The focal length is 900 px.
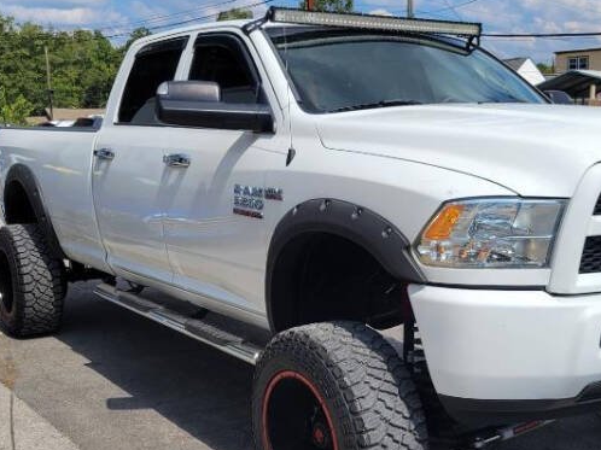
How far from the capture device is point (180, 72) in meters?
4.83

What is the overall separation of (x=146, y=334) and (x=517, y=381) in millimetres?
4503

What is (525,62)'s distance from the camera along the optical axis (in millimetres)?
62285

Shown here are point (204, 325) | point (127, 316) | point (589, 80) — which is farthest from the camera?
point (589, 80)

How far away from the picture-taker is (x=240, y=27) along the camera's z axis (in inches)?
171

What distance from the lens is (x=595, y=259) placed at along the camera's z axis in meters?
2.95

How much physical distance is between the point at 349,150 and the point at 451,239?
73 centimetres

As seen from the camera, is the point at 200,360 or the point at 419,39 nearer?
the point at 419,39

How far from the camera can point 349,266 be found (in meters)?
4.11

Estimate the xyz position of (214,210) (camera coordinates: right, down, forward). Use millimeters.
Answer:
(-395, -65, 4241)

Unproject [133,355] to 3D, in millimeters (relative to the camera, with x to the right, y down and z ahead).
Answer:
(-1142, 898, 6300)

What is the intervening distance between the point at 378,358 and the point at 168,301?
4023 millimetres

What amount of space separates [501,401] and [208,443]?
207 cm

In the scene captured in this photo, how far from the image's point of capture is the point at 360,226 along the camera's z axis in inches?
126

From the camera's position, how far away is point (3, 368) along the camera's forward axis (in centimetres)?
603

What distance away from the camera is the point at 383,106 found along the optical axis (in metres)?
3.96

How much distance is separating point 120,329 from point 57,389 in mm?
1566

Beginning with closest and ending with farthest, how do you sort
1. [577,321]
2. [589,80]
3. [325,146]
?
[577,321], [325,146], [589,80]

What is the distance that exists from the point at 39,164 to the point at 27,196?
44cm

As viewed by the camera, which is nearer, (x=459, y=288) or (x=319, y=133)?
(x=459, y=288)

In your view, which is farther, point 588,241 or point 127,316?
point 127,316

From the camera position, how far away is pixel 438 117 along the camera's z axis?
3590mm

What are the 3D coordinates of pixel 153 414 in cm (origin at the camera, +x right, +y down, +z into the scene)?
(-80, 104, 500)
